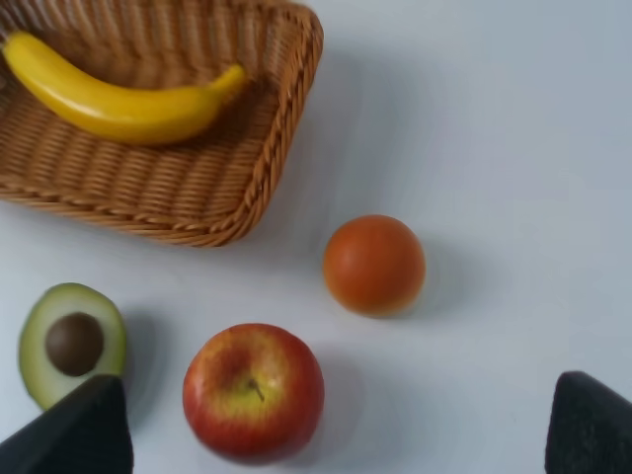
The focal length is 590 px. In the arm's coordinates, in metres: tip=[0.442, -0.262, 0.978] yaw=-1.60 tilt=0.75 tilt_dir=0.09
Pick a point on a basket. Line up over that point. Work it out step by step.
Basket: at (197, 208)
Spot straight below the gripper: (372, 436)
Offset right in the picture: about -0.118 m
Offset up in the picture: about 0.156 m
Picture right, in the arm's axes = (cos(yaw), sin(yaw)) = (cos(-1.60), sin(-1.60)) = (-0.029, -1.000)
Picture up, in the arm's axes = (-sin(yaw), cos(yaw)) = (1.000, -0.029)
Move = offset right * picture right + offset up * picture up = -0.118 * (-0.029, -1.000) + 0.156 * (1.000, -0.029) = (0.159, 0.113) m
Target = tip + move = (0.442, -0.262) + (0.159, 0.113) = (0.601, -0.149) m
Length of the move = sqrt(0.159^2 + 0.113^2) = 0.195 m
Lined up to begin with (within 0.02 m)? 0.195 >= 0.02, so no
